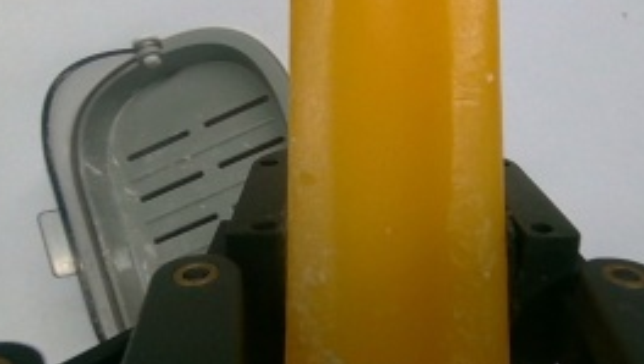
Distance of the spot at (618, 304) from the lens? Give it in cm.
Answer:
The spot at (618, 304) sits about 6.7 cm away.
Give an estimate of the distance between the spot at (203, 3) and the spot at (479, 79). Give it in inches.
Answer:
About 7.7 in.
